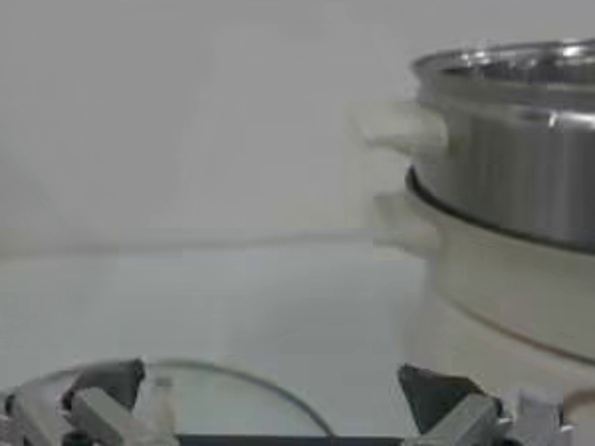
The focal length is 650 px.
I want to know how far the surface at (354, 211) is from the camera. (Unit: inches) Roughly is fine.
29 in
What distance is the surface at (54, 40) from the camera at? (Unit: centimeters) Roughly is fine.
67 cm
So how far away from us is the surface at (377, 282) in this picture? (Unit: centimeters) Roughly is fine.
63 cm
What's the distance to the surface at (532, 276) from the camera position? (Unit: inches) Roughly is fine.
13 in
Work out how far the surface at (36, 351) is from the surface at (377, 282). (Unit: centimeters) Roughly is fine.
32 cm
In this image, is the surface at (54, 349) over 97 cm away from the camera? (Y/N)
N
